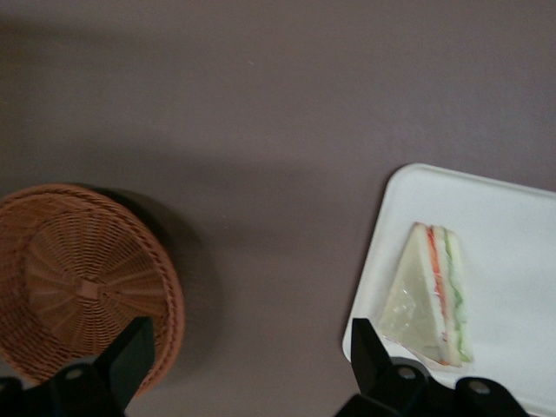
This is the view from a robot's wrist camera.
**Question:** How should I move, left or right, to get my gripper in line with the tray seen at (512,226)?
(A) right
(B) left
**Answer:** (A) right

**Question:** Measure the gap from the fingertips to the basket seen at (77,279).
(A) 742 millimeters
(B) 389 millimeters
**Answer:** (B) 389 millimeters

**Question:** How much up or down, in tool terms, separates the jaws' aim from the tray seen at (512,226)?
**Answer:** 1 millimeter up

**Question:** Determine if the end effector, advanced 100 millimeters along its pointing direction, would still be short of the sandwich seen at (430,294).
(A) No
(B) Yes
**Answer:** (B) Yes

**Question:** Relative to my fingertips, how far to the side is the sandwich seen at (430,294)?
(A) 181 millimeters right
(B) 181 millimeters left
**Answer:** (A) 181 millimeters right

